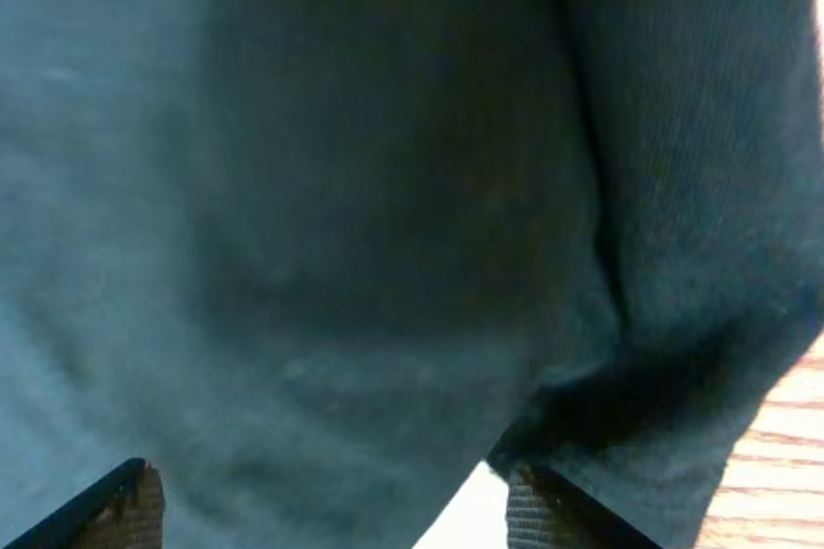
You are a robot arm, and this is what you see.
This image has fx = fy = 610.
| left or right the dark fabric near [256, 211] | left |
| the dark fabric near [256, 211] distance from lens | 12.0 cm |
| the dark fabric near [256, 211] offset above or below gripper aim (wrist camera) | 3.2 cm up |
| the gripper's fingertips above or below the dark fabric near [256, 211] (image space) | below |
